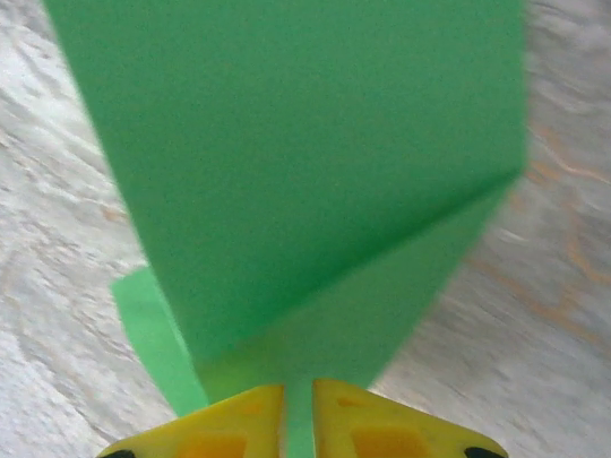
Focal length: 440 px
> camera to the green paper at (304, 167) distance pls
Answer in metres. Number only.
0.085
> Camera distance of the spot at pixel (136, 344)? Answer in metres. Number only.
0.142
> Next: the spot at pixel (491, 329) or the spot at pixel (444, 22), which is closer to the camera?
spot at pixel (444, 22)
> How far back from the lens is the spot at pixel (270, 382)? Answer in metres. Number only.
0.095
